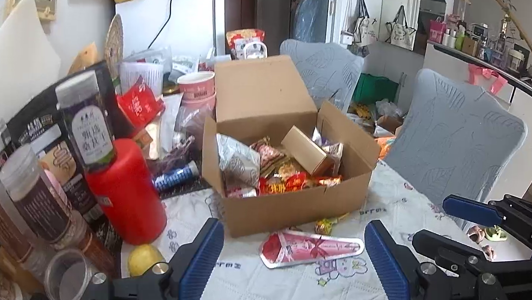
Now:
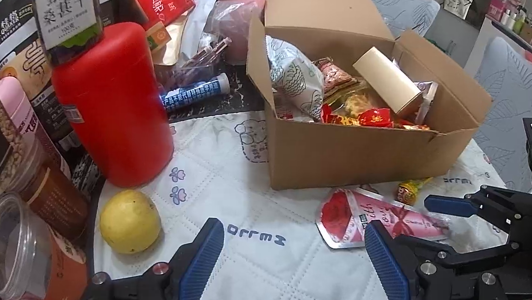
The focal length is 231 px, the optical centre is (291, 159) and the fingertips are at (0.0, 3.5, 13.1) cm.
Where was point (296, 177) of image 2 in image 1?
[245, 229]
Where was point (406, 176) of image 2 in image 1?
[323, 216]
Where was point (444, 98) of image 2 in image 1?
[350, 153]
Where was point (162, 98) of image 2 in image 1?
[153, 183]
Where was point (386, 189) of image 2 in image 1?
[308, 227]
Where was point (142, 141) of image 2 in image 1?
[147, 215]
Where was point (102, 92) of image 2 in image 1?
[123, 189]
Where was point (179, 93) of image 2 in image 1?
[164, 179]
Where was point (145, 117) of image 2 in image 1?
[148, 200]
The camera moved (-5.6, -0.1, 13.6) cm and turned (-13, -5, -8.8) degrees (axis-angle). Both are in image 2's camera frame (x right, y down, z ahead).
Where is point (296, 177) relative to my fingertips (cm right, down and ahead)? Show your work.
Match in image 1: (245, 229)
Lens distortion: too large to triangulate
Estimated depth ≈ 21.1 cm
Right of the camera = (x − centre x) × depth ÷ focal length = (296 − 291) × 21.1 ÷ 231 = 0.5 cm
Down from the camera = (y − centre y) × depth ÷ focal length = (177 − 159) × 21.1 ÷ 231 = 1.6 cm
From the fingertips = (right, down, depth) − fingertips = (0.5, 1.6, 21.1) − (0.0, 3.5, 13.1) = (0.5, -1.9, 8.0) cm
Between the fingers? no
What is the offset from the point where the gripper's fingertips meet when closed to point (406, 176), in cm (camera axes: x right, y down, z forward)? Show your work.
Match in image 1: (323, 216)
Lens distortion: too large to triangulate
Estimated depth ≈ 23.8 cm
Right of the camera ≈ 12.9 cm
Down from the camera ≈ 1.9 cm
From the fingertips = (right, down, depth) − fingertips = (12.9, 1.9, 23.8) − (0.0, 3.5, 13.1) = (12.9, -1.6, 10.7) cm
Between the fingers? no
